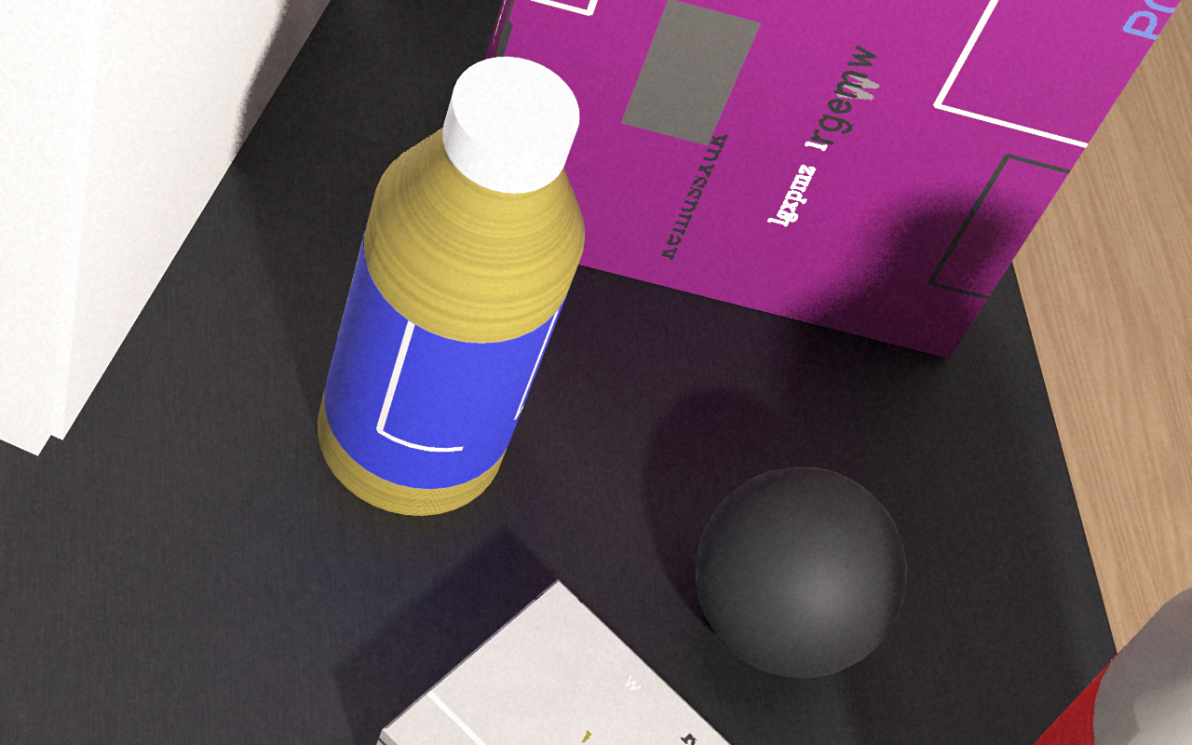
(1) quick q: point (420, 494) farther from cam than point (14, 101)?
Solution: yep
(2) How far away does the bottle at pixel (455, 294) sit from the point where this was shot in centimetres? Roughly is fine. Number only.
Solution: 57
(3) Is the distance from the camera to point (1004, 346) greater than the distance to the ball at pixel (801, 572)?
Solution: yep
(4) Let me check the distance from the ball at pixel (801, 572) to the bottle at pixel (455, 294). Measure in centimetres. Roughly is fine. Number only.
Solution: 12
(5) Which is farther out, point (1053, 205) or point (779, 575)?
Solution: point (1053, 205)
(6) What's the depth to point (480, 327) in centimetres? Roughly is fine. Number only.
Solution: 58
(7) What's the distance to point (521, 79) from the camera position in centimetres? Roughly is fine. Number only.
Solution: 56
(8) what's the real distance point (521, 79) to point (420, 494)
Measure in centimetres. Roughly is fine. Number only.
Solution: 14
